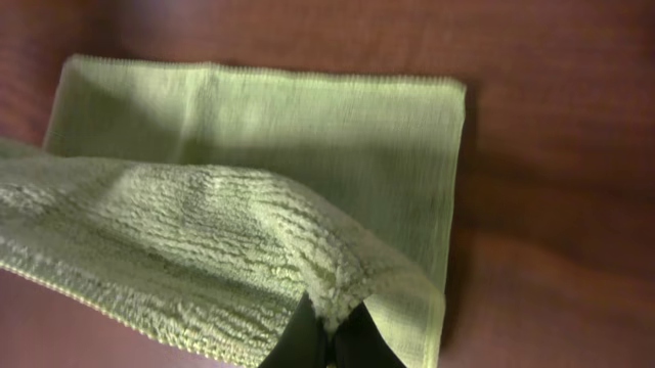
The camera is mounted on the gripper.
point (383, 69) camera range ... 6.7 in
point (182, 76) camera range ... 8.4 in
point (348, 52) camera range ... 7.0 in
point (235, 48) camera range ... 8.0 in
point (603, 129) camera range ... 5.3 in
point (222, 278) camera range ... 5.9 in
